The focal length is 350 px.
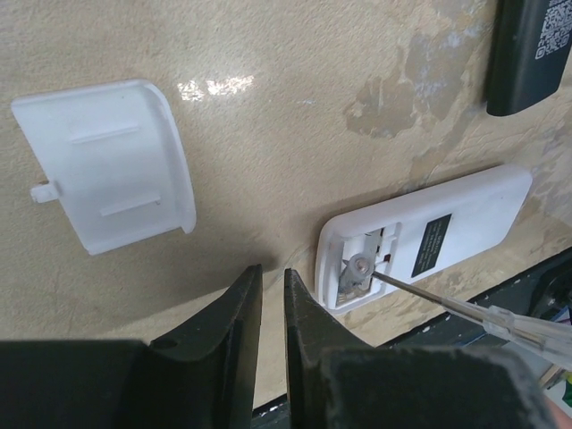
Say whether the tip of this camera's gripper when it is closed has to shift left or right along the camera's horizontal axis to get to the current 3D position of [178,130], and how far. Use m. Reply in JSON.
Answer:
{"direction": "left", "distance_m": 0.025}

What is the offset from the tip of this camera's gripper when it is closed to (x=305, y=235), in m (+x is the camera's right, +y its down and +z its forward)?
(0.014, -0.016, 0.006)

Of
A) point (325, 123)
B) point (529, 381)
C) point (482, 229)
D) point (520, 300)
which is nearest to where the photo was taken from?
point (529, 381)

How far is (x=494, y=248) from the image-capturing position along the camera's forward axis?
26.1 centimetres

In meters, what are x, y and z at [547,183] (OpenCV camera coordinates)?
(0.181, -0.024, 0.243)

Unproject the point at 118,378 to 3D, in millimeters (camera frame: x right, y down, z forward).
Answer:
(-16, 15, 31)

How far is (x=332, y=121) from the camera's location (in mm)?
128

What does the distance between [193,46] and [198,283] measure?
8.7cm

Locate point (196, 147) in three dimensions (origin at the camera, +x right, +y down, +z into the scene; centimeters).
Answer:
(-3.0, -2.2, 10.8)

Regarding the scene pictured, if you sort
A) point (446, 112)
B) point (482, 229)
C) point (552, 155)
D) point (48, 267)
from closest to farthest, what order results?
point (48, 267), point (446, 112), point (482, 229), point (552, 155)

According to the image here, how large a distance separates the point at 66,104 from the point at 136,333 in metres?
0.09

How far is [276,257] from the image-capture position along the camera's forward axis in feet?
0.50

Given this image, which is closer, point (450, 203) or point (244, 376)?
point (244, 376)

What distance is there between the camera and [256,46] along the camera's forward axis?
3.96 inches

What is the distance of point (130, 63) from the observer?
3.47 inches

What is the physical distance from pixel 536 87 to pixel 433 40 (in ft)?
0.19

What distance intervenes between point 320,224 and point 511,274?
24.9 cm

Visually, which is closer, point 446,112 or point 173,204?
point 173,204

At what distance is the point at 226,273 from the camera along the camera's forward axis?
0.14 m

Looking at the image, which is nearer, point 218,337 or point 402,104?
point 218,337

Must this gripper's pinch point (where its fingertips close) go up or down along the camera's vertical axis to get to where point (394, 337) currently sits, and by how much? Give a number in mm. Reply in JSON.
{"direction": "down", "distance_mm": 66}

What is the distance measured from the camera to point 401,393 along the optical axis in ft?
0.10

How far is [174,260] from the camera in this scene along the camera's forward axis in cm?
12.8

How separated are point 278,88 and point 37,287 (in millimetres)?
99

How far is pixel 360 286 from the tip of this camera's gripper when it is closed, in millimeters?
49

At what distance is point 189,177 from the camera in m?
0.11

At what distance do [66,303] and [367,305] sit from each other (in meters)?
0.16
